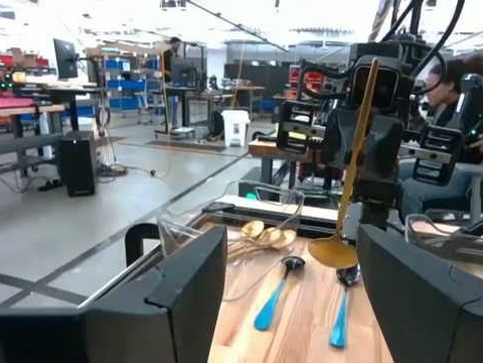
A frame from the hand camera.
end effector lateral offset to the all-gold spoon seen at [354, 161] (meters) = right 0.068
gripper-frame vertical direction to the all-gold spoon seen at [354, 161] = down
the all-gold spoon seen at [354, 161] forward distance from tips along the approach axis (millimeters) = 181
